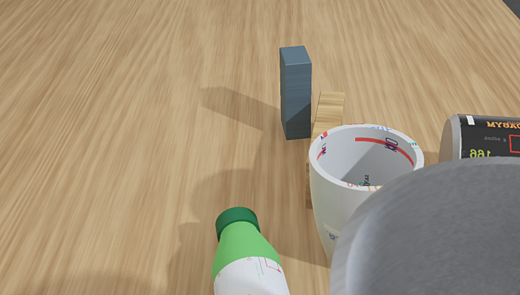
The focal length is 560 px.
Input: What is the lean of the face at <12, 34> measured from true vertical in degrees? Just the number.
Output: 90
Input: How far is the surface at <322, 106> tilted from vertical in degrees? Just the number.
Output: 90
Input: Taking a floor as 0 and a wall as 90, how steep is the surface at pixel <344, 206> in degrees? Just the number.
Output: 87
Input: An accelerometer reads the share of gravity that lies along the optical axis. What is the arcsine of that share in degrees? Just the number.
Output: 35
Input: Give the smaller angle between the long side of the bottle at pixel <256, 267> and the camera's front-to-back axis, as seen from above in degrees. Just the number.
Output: 9
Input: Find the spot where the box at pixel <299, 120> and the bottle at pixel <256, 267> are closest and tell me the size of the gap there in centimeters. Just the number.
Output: 13
